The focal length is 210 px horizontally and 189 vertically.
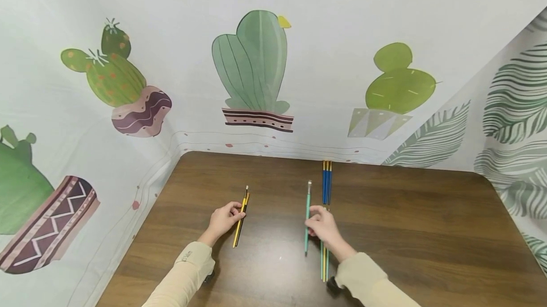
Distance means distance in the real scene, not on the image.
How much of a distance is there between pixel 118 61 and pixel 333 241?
0.58m

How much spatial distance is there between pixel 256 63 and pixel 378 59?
0.22 meters

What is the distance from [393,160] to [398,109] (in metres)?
0.25

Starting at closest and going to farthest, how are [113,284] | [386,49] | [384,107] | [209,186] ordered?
[386,49] → [384,107] → [113,284] → [209,186]

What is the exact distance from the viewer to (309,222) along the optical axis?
1.594 feet

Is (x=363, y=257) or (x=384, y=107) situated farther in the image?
(x=384, y=107)

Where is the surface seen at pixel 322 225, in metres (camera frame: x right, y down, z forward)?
(0.108, 0.176, 0.464)

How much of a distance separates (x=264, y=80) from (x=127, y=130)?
0.37 meters

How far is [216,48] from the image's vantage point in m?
0.40

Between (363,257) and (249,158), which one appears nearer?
(363,257)

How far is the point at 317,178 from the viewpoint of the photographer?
66.9 cm

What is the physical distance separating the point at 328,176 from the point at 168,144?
51.8 cm

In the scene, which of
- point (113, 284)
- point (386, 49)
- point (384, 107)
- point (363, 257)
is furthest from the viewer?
point (113, 284)

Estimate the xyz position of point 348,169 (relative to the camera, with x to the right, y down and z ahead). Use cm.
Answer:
(25.0, 6.1, 70.2)

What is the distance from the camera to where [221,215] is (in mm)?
551

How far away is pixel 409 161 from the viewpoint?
0.65m

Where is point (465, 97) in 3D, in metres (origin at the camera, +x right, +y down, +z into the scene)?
(0.382, -0.124, 0.418)

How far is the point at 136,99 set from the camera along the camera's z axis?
480mm

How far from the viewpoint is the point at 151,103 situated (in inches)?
21.02

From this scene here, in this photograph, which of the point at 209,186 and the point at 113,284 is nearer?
the point at 113,284

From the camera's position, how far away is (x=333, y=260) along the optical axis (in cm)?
50.4

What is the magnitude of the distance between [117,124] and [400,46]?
0.61 metres

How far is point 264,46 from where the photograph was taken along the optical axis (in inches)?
15.06
